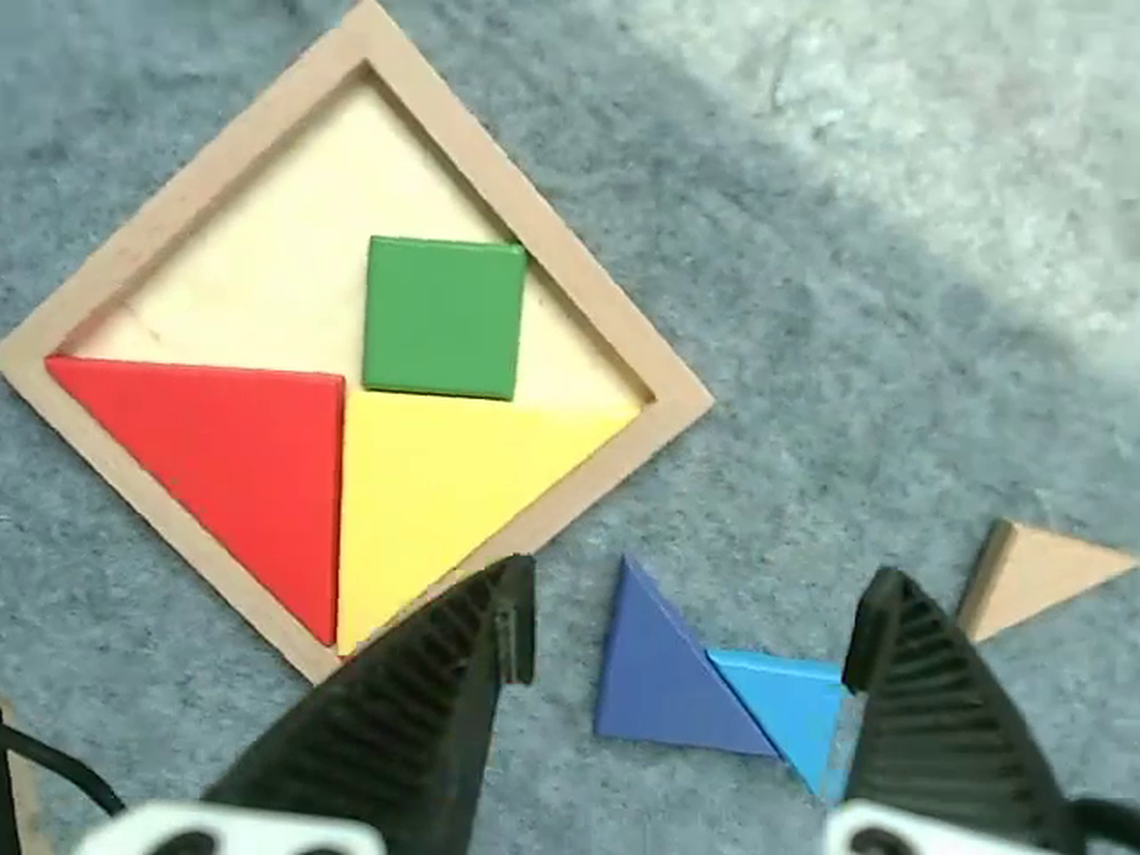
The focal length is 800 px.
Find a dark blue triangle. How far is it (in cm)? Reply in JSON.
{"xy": [663, 693], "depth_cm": 19.9}
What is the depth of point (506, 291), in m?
0.18
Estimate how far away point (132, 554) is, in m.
0.20
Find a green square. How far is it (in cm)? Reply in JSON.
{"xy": [446, 298], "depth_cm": 18.1}
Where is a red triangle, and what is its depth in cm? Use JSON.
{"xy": [239, 440], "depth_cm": 18.8}
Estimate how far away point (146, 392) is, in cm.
18.7
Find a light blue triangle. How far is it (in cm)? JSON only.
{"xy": [793, 699], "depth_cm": 19.9}
